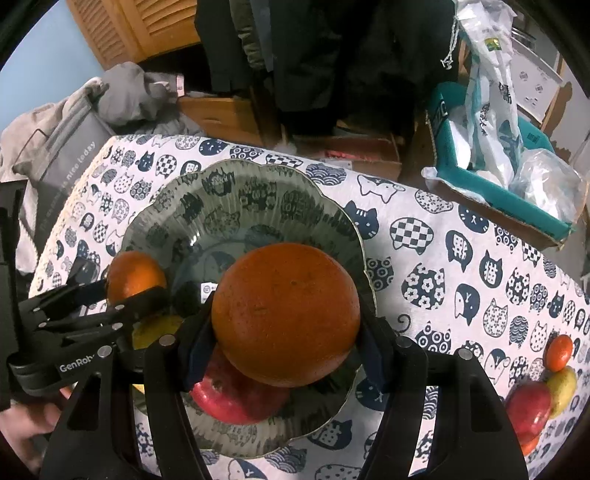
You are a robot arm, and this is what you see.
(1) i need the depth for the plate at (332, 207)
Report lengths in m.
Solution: 0.165
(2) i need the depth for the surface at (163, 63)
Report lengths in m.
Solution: 0.556
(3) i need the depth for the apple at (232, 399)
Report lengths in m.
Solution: 0.110
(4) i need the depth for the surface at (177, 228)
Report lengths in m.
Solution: 0.240
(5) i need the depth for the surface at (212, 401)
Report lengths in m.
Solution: 0.110
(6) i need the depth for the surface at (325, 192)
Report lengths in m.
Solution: 0.211
